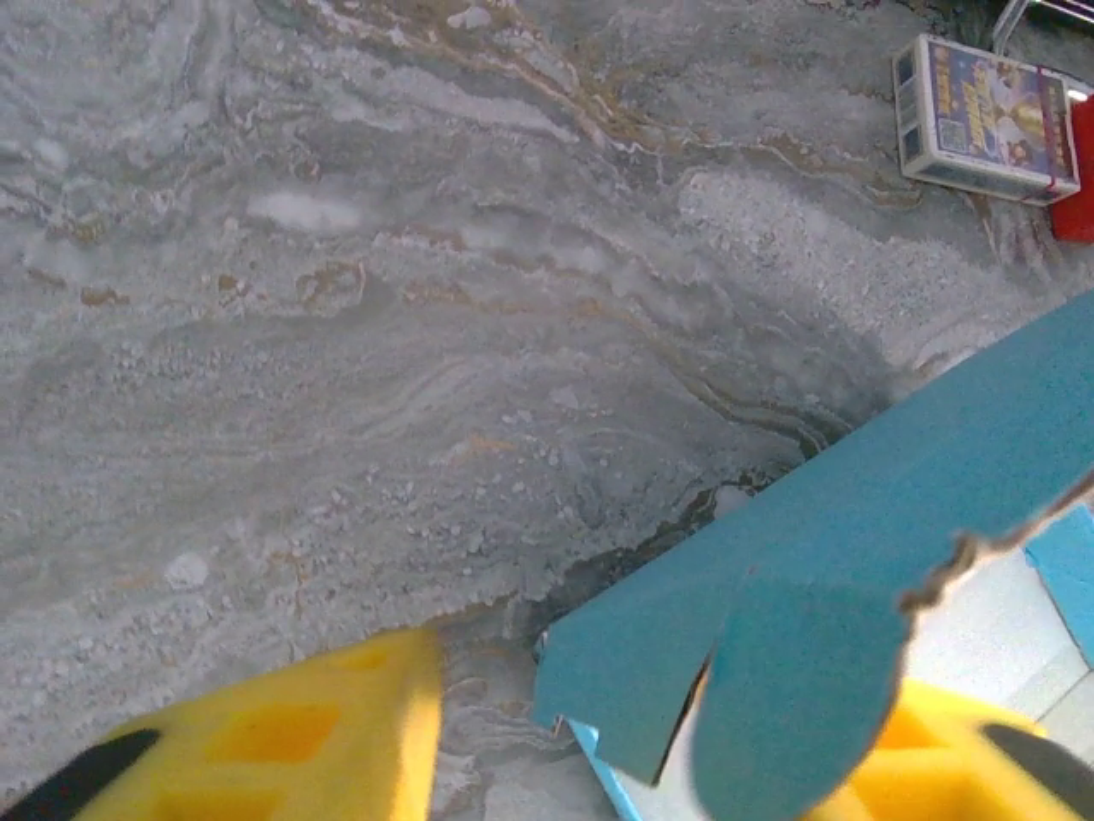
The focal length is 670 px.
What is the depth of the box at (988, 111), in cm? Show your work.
Physical size ~ 6.3 cm
Edge pixels: (971, 191), (1000, 57)
Size in pixels = sqrt((1000 - 971)**2 + (191 - 57)**2) = 137 px
Depth = focal length * physical size / size in pixels = 670 * 6.3 / 137 = 30.8 cm
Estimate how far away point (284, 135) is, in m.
0.21
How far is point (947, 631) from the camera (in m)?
0.27
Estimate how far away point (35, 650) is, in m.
0.17
